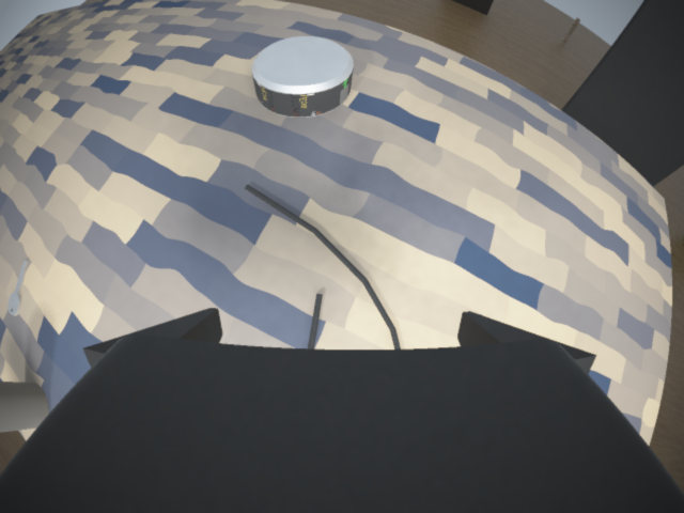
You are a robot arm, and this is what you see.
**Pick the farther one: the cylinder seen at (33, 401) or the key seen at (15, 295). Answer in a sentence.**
As for the cylinder seen at (33, 401) and the key seen at (15, 295), the farther away is the key.

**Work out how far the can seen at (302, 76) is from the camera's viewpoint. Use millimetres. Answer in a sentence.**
From the lens, the can seen at (302, 76) is about 205 mm away.

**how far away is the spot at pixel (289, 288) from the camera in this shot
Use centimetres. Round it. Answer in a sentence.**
The z-distance from the camera to the spot at pixel (289, 288) is 19 cm.

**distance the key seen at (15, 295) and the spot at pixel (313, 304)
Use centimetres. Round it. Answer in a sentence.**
As the crow flies, the key seen at (15, 295) to the spot at pixel (313, 304) is 28 cm.

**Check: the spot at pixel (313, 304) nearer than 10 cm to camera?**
No

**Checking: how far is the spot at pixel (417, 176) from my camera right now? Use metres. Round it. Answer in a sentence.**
The spot at pixel (417, 176) lies at roughly 0.22 m from the camera.

